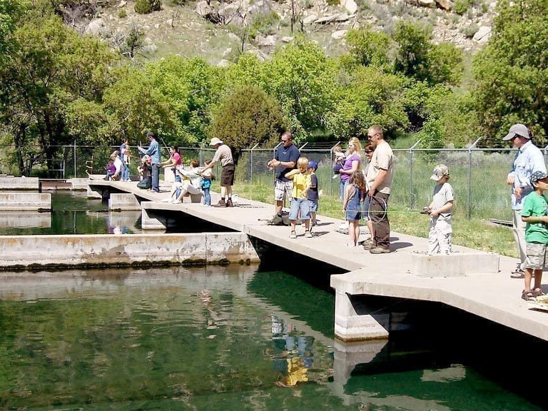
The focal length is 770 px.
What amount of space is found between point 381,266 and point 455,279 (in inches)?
52.7

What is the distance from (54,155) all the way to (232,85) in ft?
43.5

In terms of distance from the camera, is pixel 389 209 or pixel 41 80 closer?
pixel 389 209

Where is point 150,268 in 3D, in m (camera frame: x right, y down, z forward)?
(-2.54, 1.29, 15.71)

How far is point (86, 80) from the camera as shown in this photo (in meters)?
43.5

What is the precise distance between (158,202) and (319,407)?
48.9ft

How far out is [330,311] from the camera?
12240 mm

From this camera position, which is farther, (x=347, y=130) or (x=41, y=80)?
(x=347, y=130)

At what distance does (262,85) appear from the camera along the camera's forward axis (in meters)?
49.4

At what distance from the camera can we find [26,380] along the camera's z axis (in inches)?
335

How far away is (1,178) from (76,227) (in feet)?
48.6

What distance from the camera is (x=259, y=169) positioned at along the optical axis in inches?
1329

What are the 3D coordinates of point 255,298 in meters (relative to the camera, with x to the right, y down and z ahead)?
(-0.32, 1.59, 13.12)

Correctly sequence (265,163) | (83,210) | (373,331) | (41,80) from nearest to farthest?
1. (373,331)
2. (83,210)
3. (265,163)
4. (41,80)

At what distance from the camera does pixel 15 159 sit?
141 feet

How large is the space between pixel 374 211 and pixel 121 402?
533 cm

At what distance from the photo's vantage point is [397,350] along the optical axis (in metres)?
9.87

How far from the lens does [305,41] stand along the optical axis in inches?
2136

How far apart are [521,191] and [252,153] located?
24694mm

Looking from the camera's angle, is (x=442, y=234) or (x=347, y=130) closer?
(x=442, y=234)

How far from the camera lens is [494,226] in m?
18.2

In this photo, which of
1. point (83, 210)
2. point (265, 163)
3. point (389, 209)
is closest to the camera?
point (389, 209)

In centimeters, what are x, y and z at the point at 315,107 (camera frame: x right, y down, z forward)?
(269, -644, 5024)
